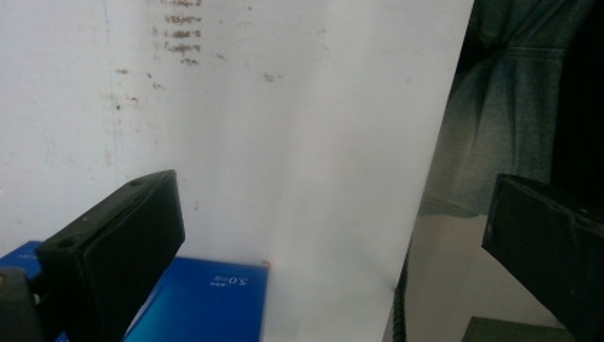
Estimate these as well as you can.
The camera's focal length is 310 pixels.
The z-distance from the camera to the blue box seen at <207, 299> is 267 mm.
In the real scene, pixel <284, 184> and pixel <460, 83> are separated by 307 mm, point to point.
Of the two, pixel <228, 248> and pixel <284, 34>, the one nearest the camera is pixel <284, 34>.
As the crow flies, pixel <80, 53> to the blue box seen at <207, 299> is 237 mm.
